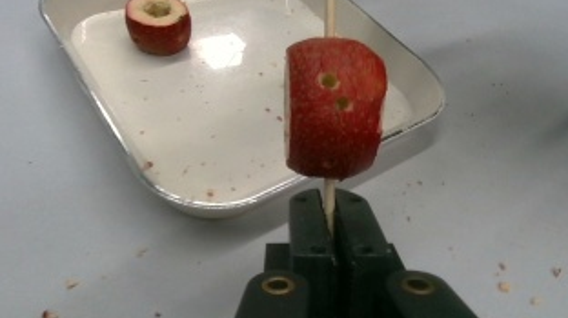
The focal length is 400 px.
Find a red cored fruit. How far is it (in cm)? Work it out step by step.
Location: (335, 84)
Edges: (332, 177), (337, 39)
Size in pixels = √((337 − 332)² + (177 − 39)²) = 138 px
Actual size ≈ 2.5 cm
Depth = focal length × actual size / size in pixels = 400 × 2.5 / 138 = 7.2 cm
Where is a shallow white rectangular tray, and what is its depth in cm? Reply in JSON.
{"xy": [188, 104], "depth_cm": 17.2}
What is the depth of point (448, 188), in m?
0.178
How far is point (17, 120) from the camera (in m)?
0.154
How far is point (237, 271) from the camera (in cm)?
13.5
